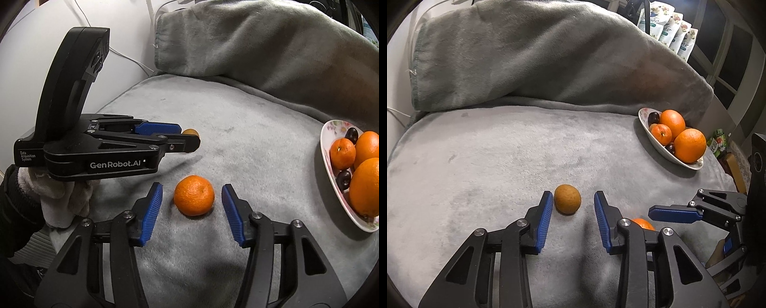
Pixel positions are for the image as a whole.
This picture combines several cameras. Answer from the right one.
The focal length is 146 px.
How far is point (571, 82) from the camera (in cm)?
24.1
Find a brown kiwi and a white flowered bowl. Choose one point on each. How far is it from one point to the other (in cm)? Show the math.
Brown kiwi: at (568, 199), depth ≈ 12.2 cm
White flowered bowl: at (670, 158), depth ≈ 20.5 cm
Offset in the image plane ≈ 17.0 cm
Depth offset = 20.5 - 12.2 = 8.3 cm
Straight-line distance = sqrt(offset in the image plane^2 + depth offset^2) = sqrt(17.0^2 + 8.3^2) = 18.9 cm
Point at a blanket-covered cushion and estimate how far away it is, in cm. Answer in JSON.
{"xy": [529, 59], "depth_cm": 17.0}
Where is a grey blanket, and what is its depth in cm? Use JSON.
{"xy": [493, 166], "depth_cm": 14.4}
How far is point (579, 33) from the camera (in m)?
0.160
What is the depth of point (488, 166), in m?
0.142
